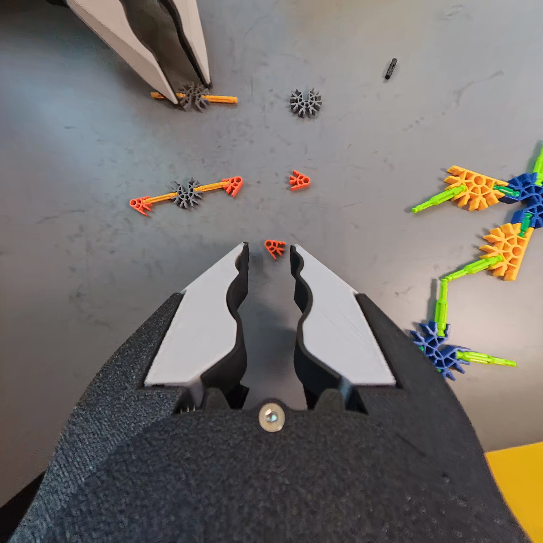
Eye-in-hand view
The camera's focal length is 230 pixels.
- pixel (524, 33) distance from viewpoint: 168 millimeters.
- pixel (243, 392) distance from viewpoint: 153 millimeters.
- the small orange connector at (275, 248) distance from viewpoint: 156 millimeters.
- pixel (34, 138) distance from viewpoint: 171 millimeters.
